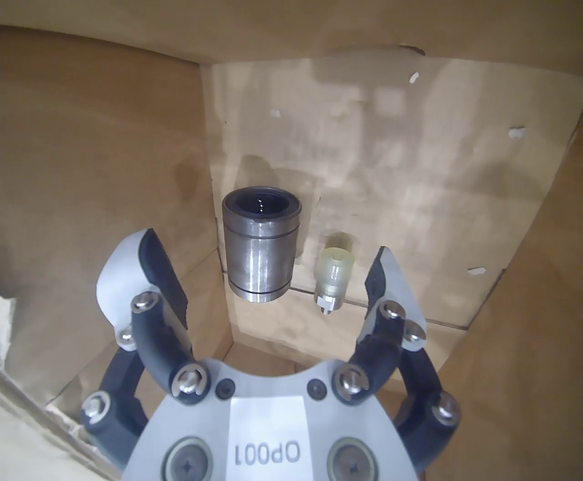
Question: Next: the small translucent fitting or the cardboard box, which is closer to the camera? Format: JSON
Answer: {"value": "cardboard box"}

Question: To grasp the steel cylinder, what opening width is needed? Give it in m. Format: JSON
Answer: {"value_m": 0.045}

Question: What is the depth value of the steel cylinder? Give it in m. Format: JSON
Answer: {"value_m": 0.129}

